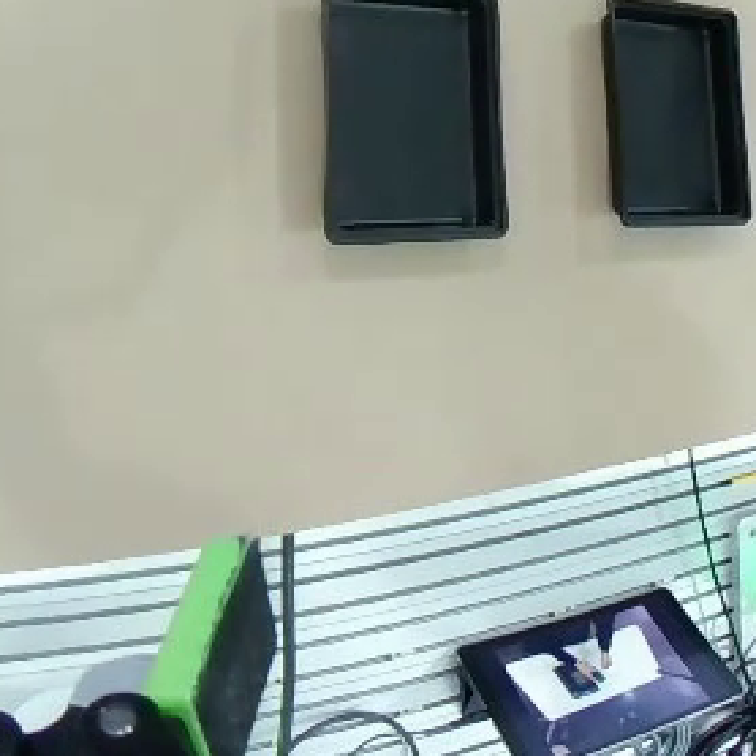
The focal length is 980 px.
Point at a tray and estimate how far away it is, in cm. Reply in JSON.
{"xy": [409, 47], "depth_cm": 71.5}
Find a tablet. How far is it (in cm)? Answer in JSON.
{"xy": [577, 686], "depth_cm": 85.1}
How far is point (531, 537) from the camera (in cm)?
91.4
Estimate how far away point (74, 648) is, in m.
0.70
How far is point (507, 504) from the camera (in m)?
0.90
